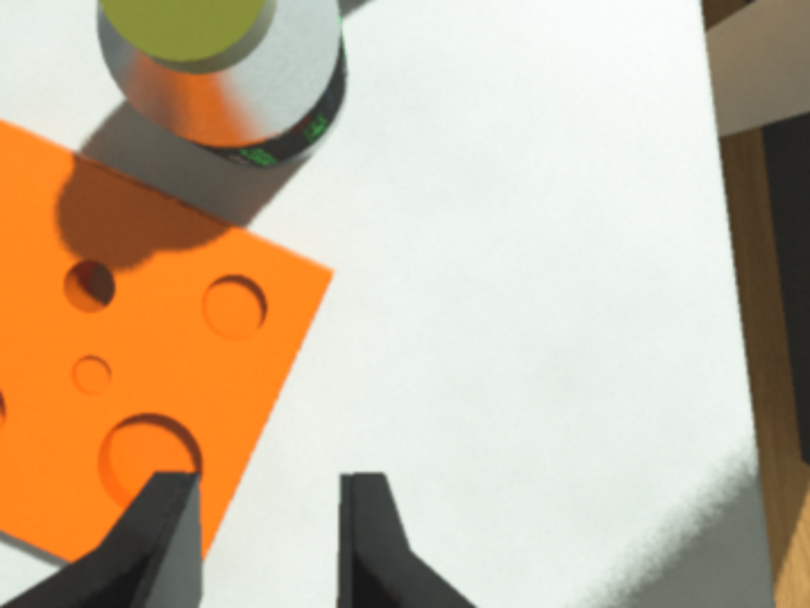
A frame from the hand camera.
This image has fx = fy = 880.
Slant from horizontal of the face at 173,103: 60 deg
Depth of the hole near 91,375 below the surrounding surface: 3 mm
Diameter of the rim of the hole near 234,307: 18 mm
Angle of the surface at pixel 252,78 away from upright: 30 deg
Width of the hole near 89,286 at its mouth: 15 mm
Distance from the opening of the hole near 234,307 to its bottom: 6 mm
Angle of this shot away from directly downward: 5 deg
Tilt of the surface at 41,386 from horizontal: 0 deg
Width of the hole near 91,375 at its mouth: 11 mm
